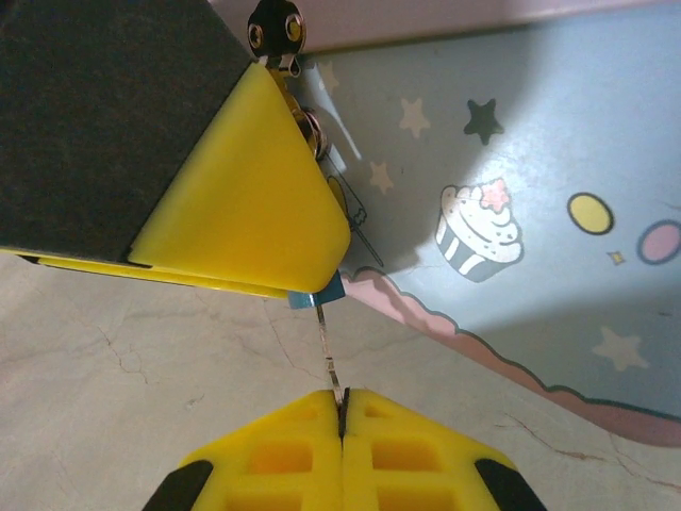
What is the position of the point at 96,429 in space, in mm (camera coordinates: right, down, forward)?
(-123, 89, 213)

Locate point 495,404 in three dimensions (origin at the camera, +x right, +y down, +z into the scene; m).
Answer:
(0.055, 0.051, 0.144)

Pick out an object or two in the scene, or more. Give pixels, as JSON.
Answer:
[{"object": "key", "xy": [329, 357]}, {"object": "padlock", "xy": [322, 294]}]

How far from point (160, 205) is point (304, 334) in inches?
5.53

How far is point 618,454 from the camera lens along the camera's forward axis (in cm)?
12.2

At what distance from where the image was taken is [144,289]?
0.27 metres

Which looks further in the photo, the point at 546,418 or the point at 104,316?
the point at 104,316

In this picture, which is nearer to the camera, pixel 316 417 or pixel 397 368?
pixel 316 417

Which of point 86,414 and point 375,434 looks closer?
point 375,434

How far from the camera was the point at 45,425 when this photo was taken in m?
0.23

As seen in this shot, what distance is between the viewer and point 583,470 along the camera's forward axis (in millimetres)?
123

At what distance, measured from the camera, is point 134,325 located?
0.827 ft

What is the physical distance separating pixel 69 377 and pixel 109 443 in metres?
0.07

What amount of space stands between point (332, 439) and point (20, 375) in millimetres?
289

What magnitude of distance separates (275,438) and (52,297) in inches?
12.48

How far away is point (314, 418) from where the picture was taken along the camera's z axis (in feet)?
0.26

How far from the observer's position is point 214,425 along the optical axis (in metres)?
0.19

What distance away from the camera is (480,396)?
0.15 meters
